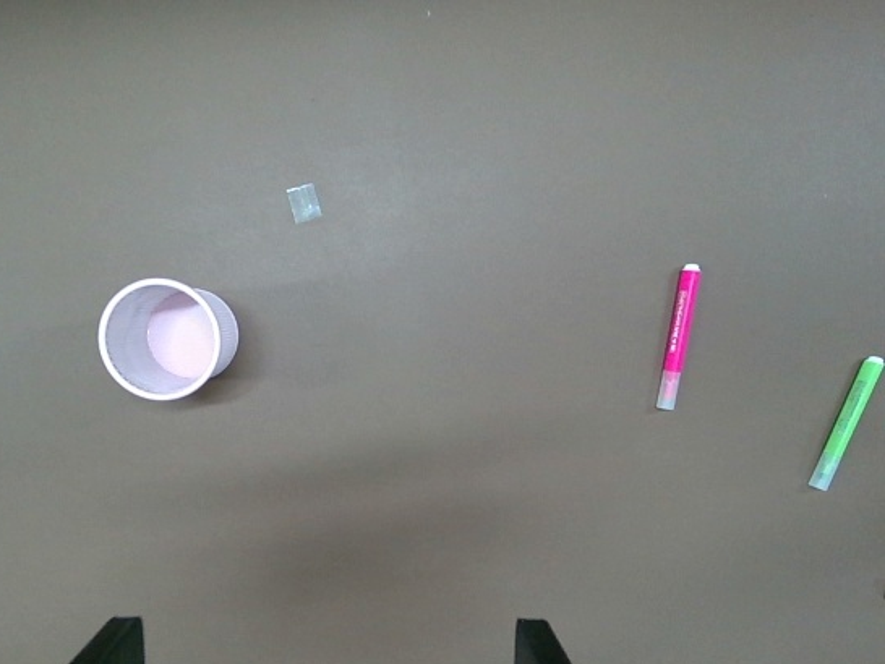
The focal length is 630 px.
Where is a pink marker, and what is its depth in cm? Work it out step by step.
Position in the image: (688, 287)
Edges: (664, 408), (692, 265)
Size in pixels = √((692 − 664)² + (408 − 265)²) = 146 px
Actual size ≈ 12.9 cm
Depth = focal length × actual size ÷ size in pixels = 630 × 12.9 ÷ 146 = 55.7 cm
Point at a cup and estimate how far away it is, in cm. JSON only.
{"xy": [169, 336], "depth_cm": 54.7}
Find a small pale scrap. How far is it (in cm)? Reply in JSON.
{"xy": [303, 198], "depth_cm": 54.1}
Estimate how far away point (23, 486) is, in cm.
57.1
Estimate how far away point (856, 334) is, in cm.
56.8
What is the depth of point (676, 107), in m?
0.537
